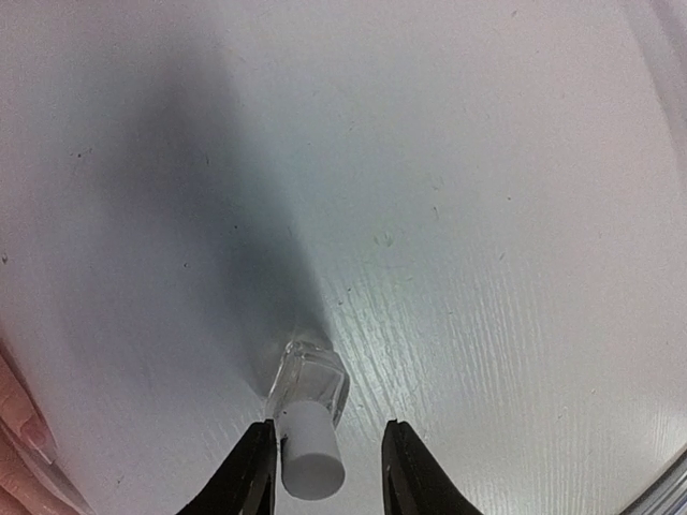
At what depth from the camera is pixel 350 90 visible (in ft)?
0.46

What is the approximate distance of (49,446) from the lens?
0.12 m

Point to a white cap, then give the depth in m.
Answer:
[311,459], 0.077 m

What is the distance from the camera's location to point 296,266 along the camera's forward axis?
0.455 ft

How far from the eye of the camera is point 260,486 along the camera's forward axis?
0.07 m

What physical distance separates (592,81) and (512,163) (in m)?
0.09

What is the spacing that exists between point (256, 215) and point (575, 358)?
0.576 ft

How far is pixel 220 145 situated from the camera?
133 mm

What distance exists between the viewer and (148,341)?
5.18 inches

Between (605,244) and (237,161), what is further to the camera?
(605,244)

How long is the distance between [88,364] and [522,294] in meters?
0.20

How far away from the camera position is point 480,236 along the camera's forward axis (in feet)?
0.49

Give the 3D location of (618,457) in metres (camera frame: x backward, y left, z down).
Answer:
(-0.173, -0.199, 0.145)

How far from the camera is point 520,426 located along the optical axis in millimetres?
157

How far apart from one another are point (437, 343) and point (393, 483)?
7.6cm

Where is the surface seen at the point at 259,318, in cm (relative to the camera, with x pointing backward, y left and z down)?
(-13.7, 2.9, 2.6)

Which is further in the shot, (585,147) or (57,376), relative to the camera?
(585,147)

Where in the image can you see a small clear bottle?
(307,386)

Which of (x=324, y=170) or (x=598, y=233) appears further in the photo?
(x=598, y=233)
